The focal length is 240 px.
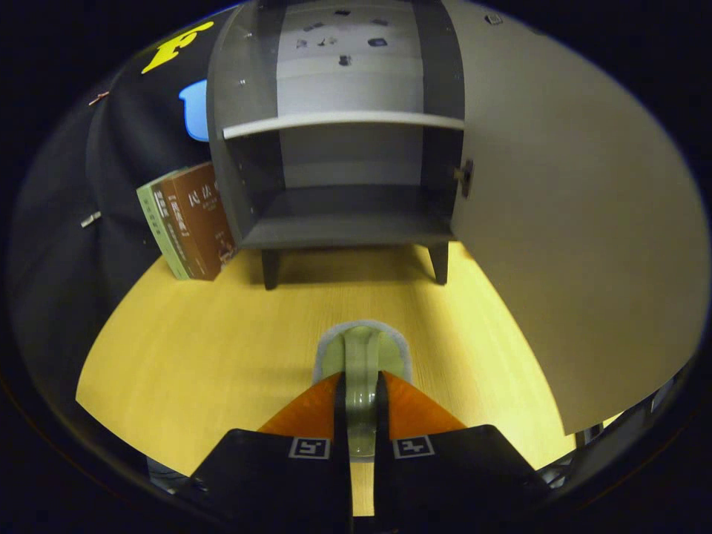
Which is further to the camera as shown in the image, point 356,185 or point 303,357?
point 356,185

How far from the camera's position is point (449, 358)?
0.290 m

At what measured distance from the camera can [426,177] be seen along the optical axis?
485mm

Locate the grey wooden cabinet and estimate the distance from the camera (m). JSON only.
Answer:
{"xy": [342, 222], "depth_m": 0.371}

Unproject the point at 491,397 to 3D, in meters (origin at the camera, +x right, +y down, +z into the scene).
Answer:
(0.173, 0.190, 0.232)

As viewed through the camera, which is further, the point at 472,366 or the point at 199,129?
the point at 199,129

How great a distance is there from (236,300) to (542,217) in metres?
0.456

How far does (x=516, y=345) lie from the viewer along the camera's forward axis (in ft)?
0.962

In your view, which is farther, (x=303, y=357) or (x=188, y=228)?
(x=188, y=228)

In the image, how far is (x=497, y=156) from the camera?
0.670 ft

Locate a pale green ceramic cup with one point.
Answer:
(363, 356)

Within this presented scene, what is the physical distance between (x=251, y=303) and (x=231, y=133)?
31.1 centimetres

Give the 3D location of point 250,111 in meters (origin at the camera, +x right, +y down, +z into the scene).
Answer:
(-0.181, -0.305, 0.302)

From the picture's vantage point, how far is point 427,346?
31.0 centimetres

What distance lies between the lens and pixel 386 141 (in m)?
0.479

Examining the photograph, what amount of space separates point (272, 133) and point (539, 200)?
492 mm

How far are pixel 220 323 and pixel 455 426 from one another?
0.388m

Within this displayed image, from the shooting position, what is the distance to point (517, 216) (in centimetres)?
19.1

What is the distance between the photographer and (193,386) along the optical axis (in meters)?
0.254
